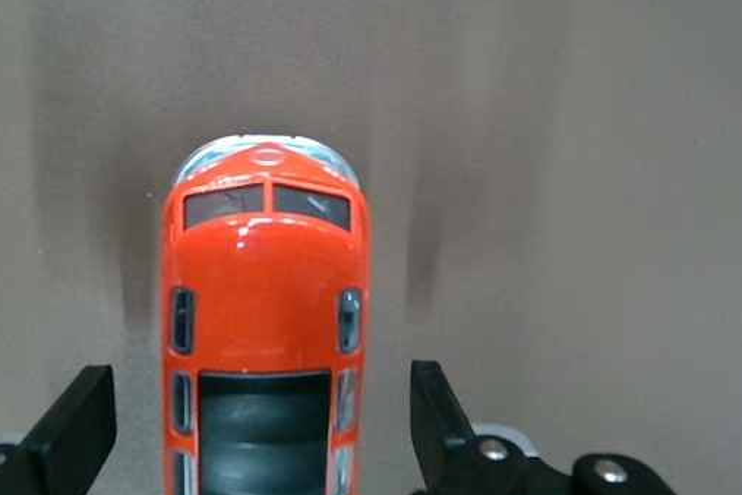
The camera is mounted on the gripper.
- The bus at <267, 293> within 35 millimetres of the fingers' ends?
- No.
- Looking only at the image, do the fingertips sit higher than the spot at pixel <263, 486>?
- Yes.
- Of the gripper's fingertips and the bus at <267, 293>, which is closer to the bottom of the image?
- The gripper's fingertips.
